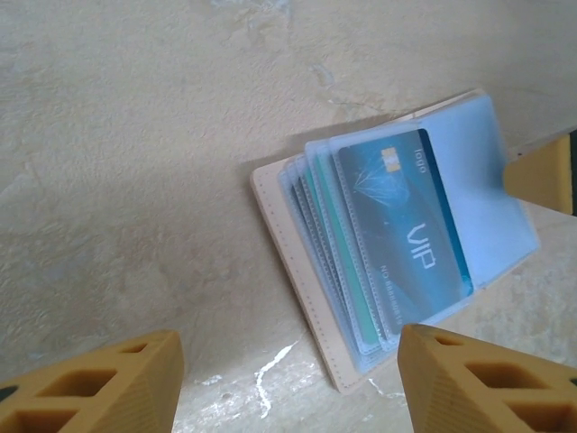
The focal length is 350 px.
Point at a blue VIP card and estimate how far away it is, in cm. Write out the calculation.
Pixel: (395, 198)
Opposite edges: (377, 138), (430, 316)
Apparent size = √((430 - 377)² + (316 - 138)²) = 186 px
Actual size ≈ 8.8 cm
Depth = focal length · actual size / apparent size = 350 · 8.8 / 186 = 16.6 cm
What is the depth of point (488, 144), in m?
0.197
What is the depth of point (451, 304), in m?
0.170
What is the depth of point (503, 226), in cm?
19.4
